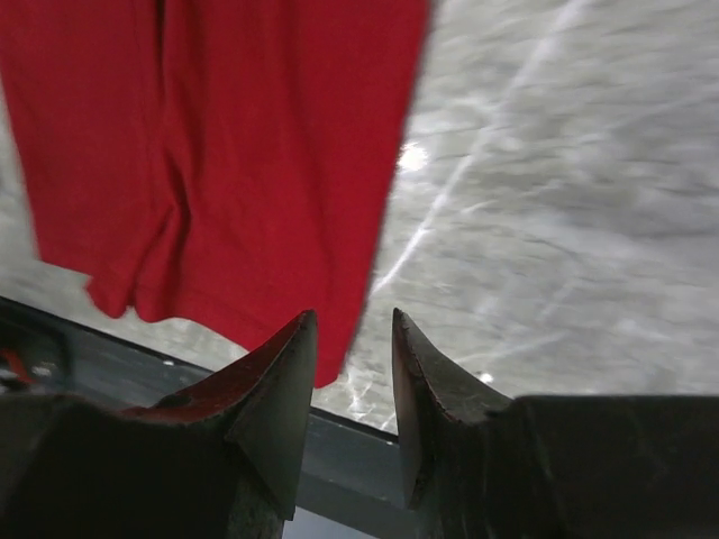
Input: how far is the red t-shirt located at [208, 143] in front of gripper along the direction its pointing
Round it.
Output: ~12 cm.
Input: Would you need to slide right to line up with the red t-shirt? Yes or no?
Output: No.
